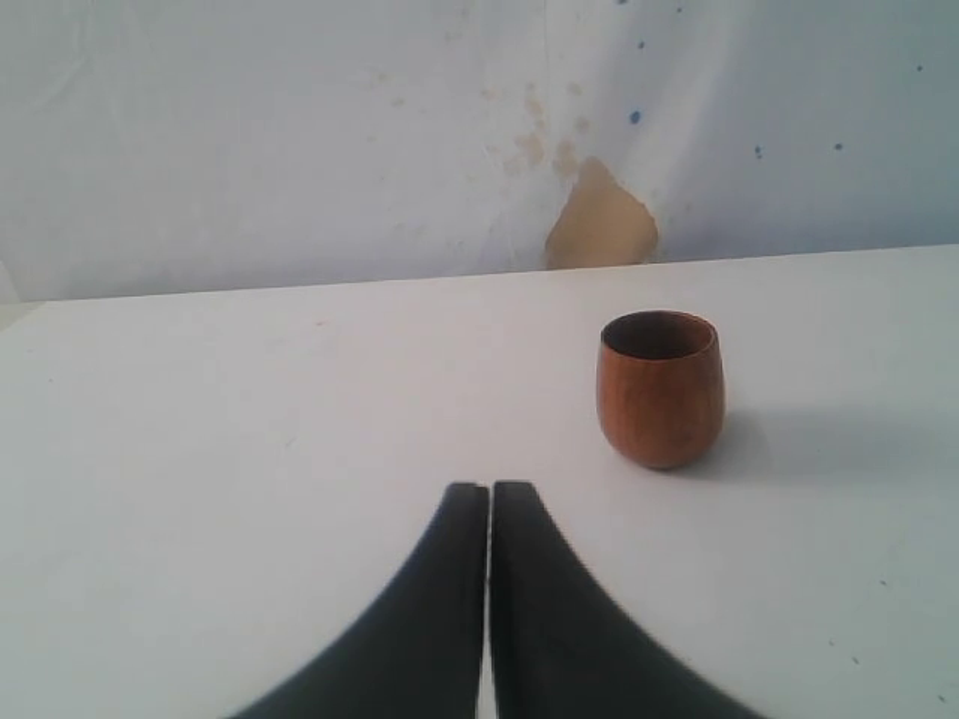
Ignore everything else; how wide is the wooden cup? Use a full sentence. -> A grasp on the wooden cup requires a jaw opening of about 70 mm.
